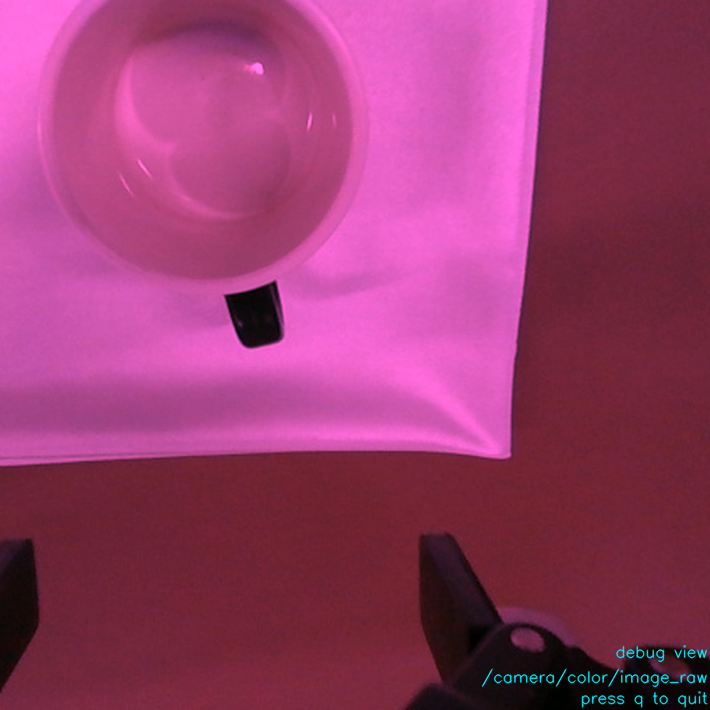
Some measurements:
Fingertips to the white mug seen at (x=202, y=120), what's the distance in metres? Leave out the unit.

0.169

